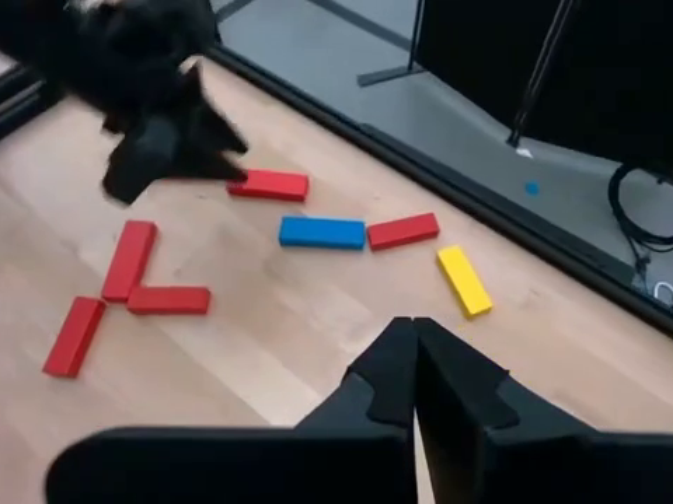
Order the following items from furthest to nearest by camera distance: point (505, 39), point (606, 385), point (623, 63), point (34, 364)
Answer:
point (505, 39)
point (623, 63)
point (34, 364)
point (606, 385)

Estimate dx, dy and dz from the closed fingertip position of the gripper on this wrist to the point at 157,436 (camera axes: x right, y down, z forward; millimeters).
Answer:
(-33, -5, -73)

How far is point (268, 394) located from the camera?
0.422 m

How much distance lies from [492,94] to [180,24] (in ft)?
4.881

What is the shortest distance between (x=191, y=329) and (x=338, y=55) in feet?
5.579

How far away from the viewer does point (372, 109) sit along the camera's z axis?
1727 millimetres

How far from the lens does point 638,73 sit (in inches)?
48.03

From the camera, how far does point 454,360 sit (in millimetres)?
78

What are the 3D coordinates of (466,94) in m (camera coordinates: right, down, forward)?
(0.495, -0.598, 1.680)

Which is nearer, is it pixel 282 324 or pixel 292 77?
pixel 282 324

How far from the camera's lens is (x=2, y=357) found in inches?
17.87

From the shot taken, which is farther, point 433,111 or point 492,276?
point 433,111

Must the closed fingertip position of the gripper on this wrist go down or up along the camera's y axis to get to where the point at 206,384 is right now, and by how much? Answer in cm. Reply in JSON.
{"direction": "down", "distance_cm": 10.4}

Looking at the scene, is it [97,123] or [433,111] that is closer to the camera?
[97,123]

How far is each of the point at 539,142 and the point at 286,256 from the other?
143.6 cm

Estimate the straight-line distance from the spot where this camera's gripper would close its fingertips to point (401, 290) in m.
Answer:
0.360

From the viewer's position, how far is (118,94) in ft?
1.042

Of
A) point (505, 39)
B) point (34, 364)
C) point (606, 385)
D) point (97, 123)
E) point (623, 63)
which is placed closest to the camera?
point (606, 385)

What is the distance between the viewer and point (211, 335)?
453 mm

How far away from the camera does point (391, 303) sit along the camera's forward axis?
1.502 feet

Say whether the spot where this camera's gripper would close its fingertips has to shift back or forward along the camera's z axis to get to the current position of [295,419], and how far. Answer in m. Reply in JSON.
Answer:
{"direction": "forward", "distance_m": 0.303}

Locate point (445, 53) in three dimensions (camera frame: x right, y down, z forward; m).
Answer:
(0.403, -0.732, 1.638)

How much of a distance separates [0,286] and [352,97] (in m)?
1.483

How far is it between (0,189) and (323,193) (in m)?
0.375

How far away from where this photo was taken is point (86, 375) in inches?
17.34

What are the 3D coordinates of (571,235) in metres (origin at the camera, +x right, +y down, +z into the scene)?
(0.768, -0.053, 1.413)

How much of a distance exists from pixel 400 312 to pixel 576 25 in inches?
46.02
